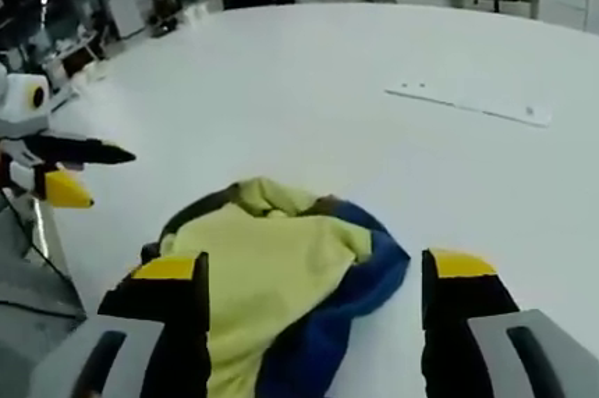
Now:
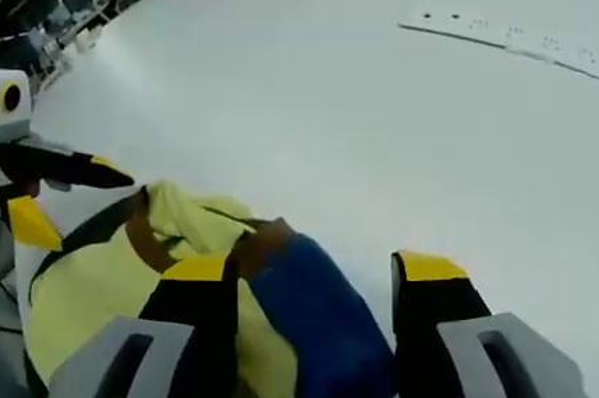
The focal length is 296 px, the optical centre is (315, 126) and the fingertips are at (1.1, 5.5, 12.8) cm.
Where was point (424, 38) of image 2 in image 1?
[402, 102]
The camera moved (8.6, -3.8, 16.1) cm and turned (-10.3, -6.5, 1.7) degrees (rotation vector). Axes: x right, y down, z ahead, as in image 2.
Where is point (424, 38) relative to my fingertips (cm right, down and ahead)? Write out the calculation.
Same point in image 1: (402, 102)
Lens distortion: too large to triangulate
Depth by eye ≈ 28.1 cm
Right of the camera ≈ 11.3 cm
Down from the camera ≈ -9.1 cm
From the fingertips = (right, down, depth) − fingertips = (11.3, -9.1, 28.1) − (1.1, 5.5, 12.8) = (10.2, -14.6, 15.3) cm
Between the fingers? no
